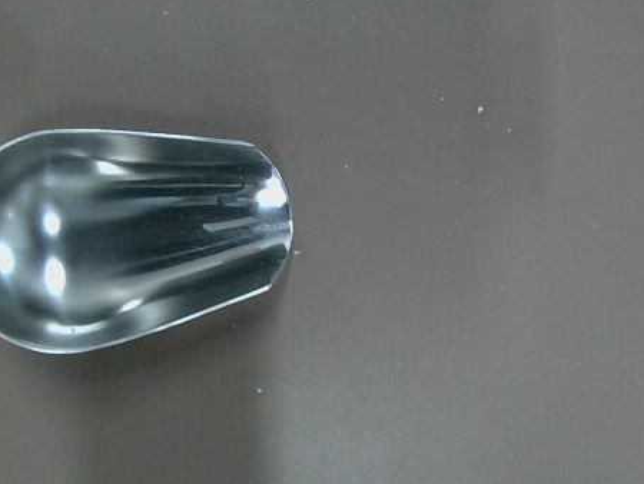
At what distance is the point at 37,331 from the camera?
0.992 feet

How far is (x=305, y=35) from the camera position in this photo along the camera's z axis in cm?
32.3

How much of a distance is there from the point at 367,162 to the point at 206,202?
8.0 centimetres

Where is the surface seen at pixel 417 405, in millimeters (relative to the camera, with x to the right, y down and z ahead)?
(48, 82, 332)

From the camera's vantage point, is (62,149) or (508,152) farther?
(508,152)

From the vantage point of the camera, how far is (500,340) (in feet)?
1.078

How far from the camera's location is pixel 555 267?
0.325 meters

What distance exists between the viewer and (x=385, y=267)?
329 millimetres

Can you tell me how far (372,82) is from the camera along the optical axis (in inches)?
12.72

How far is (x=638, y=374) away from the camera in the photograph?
32.7 centimetres

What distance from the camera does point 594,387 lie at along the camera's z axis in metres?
0.328

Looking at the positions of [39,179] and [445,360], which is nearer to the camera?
[39,179]

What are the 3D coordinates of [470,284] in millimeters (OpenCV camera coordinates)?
(74, 21, 328)

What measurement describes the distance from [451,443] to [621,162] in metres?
0.163

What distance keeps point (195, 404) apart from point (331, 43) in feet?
0.630

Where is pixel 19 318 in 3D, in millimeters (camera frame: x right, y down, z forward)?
(-135, 34, 301)

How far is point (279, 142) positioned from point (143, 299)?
0.100m

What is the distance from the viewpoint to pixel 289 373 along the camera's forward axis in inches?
13.14

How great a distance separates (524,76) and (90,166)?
0.210 metres
